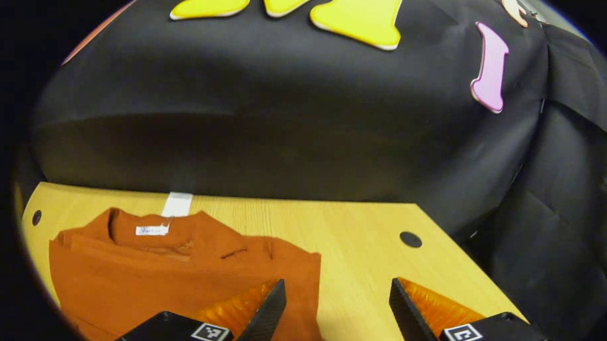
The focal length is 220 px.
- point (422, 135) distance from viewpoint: 13.3 inches
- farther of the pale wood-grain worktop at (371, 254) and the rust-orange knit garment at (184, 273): The pale wood-grain worktop
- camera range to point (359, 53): 9.4 inches
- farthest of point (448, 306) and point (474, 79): Point (474, 79)
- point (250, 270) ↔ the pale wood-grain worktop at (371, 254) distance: 7.0 inches
